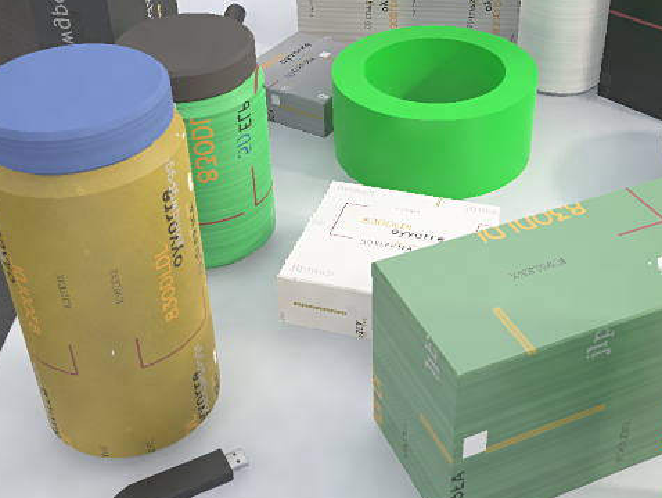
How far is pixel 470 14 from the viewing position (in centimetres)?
60.3

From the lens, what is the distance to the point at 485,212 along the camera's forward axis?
0.433 meters

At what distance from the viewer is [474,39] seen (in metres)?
0.529

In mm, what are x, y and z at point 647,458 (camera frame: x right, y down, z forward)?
(116, 77, 351)

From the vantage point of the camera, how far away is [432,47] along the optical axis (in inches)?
21.11

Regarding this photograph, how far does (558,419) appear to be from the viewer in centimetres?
31.4

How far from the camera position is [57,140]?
0.904ft

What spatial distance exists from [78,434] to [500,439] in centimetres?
15.4

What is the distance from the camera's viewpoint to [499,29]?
1.996 ft

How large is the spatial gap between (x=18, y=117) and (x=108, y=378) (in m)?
0.097

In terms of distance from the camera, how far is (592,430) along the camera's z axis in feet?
1.069

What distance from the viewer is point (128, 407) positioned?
0.340 metres

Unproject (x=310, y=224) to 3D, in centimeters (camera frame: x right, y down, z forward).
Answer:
(-0.9, -1.1, 43.1)

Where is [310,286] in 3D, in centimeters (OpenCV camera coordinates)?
(-0.8, 1.6, 40.1)
